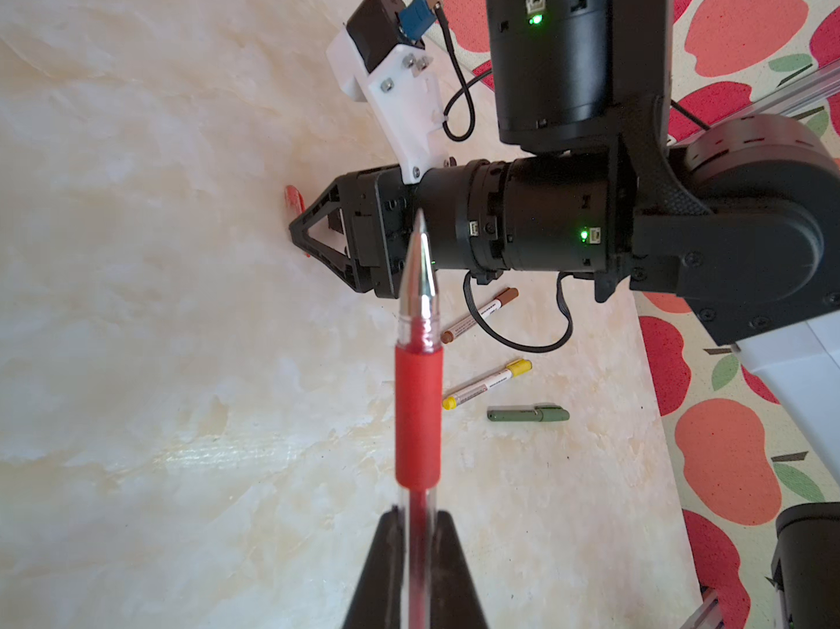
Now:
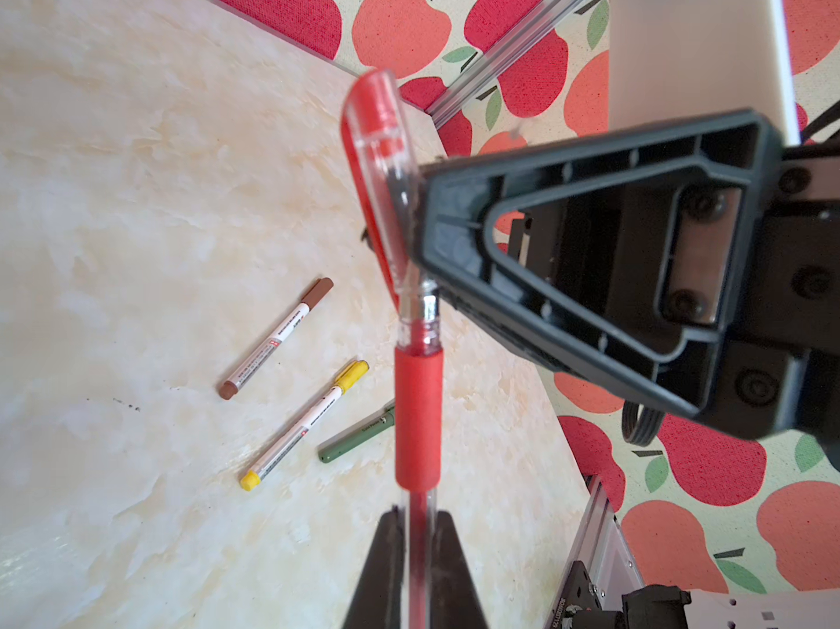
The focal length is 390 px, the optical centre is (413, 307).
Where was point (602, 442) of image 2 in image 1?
[729, 555]
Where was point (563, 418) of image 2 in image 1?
[687, 512]
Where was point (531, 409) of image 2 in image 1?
[655, 481]
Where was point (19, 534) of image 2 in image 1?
[347, 365]
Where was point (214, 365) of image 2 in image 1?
[441, 318]
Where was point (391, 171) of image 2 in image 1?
moved
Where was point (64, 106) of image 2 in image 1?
hidden
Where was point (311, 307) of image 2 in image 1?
[502, 304]
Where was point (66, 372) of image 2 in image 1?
hidden
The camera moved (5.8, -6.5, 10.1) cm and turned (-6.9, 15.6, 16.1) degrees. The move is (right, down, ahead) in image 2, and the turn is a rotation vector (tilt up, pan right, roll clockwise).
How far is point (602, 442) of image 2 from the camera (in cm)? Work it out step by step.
Match in image 1: (729, 555)
Lens distortion: small, but non-square pixels can throw off triangulation
Depth ≈ 70.7 cm
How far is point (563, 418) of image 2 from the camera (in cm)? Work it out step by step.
Match in image 1: (687, 512)
Lens distortion: small, but non-square pixels can throw off triangulation
Depth ≈ 74.1 cm
